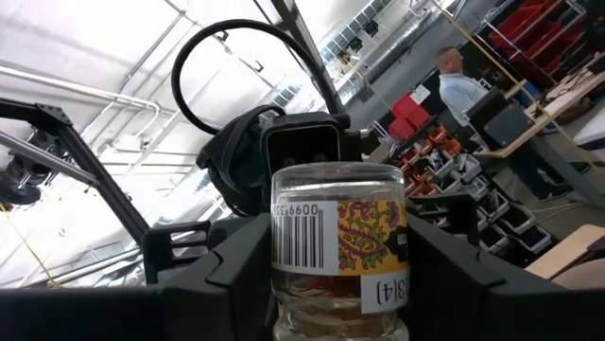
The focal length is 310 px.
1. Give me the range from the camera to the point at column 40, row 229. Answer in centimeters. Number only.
295
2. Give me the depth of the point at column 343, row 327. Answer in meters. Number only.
0.08
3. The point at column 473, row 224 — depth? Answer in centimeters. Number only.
17
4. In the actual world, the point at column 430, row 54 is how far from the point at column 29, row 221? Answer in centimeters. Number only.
532
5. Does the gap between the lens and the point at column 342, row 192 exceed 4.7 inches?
no
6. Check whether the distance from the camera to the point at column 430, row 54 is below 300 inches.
yes
